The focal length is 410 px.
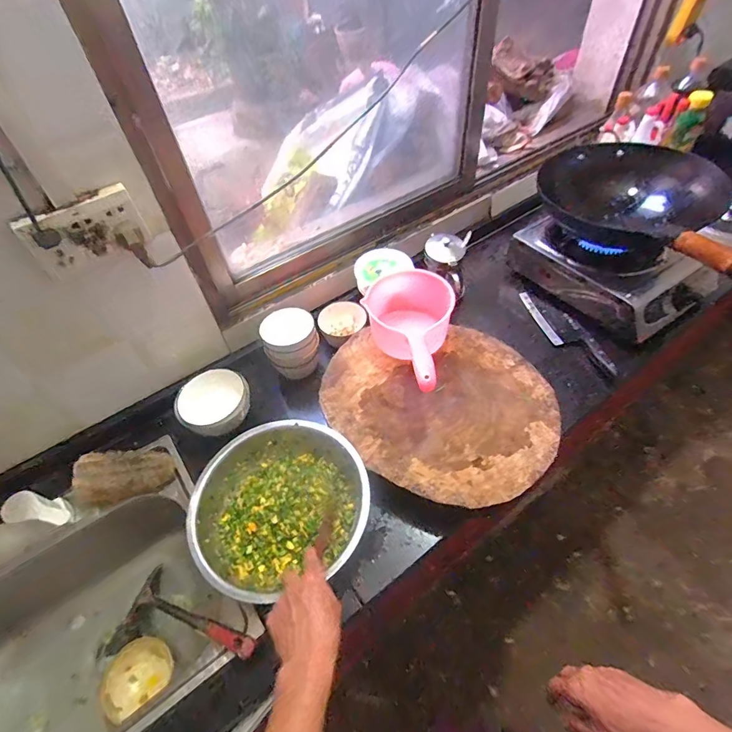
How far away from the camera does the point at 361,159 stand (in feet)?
3.55

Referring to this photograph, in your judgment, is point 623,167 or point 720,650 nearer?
point 623,167

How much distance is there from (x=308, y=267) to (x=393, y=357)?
297 millimetres

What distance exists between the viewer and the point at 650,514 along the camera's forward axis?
1.34 meters

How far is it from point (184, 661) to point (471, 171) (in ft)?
3.89

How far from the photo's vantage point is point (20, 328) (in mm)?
666

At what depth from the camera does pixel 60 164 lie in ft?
1.73

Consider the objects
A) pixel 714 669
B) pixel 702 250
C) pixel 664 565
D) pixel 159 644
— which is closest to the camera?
pixel 702 250

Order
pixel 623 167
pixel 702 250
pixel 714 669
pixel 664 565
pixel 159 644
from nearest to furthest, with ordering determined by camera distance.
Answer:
pixel 702 250, pixel 159 644, pixel 623 167, pixel 714 669, pixel 664 565

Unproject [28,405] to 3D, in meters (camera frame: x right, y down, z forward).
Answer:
(-0.575, 0.068, 0.695)

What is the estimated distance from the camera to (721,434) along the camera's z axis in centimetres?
138.2

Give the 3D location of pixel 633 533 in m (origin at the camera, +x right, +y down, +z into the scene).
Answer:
(0.858, 0.538, 1.309)

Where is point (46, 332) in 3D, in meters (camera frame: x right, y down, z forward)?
(-0.541, -0.058, 0.690)

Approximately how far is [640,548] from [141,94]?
1.65 m

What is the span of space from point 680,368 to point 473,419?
4.154ft

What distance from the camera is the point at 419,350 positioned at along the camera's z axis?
0.66 metres

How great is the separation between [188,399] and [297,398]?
208 mm

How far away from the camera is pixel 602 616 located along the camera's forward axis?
1.17 meters

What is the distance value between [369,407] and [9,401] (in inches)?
23.65

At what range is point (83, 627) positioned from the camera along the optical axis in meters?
0.77

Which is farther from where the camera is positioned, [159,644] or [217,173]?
[217,173]

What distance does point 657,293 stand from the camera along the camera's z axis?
2.711 ft

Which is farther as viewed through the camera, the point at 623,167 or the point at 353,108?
the point at 353,108
